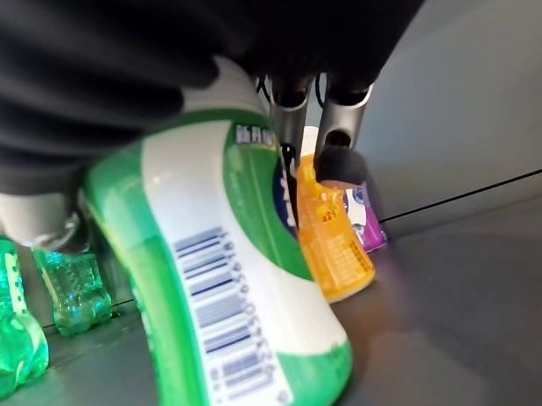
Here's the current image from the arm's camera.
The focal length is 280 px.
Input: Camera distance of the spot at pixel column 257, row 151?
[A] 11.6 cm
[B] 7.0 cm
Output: B
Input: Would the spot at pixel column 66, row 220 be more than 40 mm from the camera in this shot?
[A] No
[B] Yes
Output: B
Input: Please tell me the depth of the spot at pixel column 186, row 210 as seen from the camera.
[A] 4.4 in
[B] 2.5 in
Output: B
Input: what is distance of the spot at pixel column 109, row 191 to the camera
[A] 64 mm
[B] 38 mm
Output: A
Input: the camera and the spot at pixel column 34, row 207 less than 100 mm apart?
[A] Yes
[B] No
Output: A
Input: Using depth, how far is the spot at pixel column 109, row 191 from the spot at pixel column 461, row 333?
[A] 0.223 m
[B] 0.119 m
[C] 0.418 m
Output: B
